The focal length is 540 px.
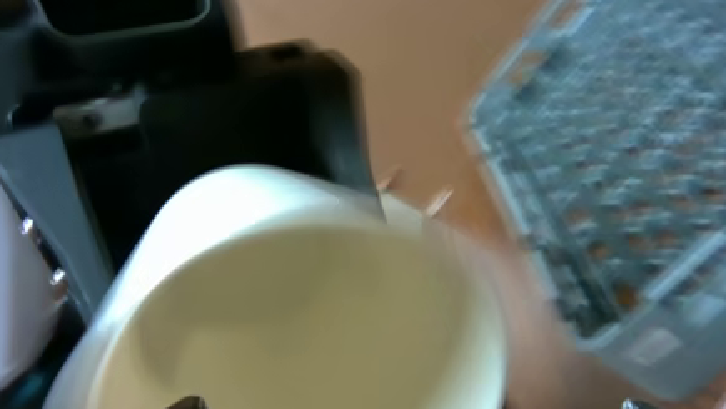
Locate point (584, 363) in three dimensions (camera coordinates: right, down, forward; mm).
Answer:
(218, 155, 507)

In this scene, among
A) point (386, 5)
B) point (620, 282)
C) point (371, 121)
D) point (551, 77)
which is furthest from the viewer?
point (371, 121)

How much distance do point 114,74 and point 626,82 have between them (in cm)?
61.3

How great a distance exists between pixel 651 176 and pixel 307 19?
20.92 inches

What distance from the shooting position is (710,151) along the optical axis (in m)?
0.48

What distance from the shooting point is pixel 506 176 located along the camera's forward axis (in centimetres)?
63.0

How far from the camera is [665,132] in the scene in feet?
1.77

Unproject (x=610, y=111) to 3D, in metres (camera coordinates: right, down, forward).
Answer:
(0.297, -0.112, 0.630)

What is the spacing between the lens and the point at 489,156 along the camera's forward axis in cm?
67.7

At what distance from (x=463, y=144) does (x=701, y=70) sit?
42.9 cm

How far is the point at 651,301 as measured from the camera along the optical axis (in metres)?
0.35

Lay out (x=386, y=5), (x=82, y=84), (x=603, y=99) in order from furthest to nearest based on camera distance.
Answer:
(x=386, y=5) > (x=603, y=99) > (x=82, y=84)

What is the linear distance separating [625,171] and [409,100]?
0.40 meters

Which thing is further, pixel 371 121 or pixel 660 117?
pixel 371 121

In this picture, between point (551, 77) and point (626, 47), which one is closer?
point (626, 47)

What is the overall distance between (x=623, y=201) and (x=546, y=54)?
0.30 m

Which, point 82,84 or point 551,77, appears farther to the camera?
point 551,77

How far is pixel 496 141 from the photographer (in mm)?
752

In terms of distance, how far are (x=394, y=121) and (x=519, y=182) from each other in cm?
30.9

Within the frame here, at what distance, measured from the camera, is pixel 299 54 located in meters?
0.18

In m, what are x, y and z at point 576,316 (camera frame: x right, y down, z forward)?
(0.172, 0.090, 0.419)

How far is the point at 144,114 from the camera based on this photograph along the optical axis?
0.542 feet

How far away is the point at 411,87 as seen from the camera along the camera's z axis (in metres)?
0.87
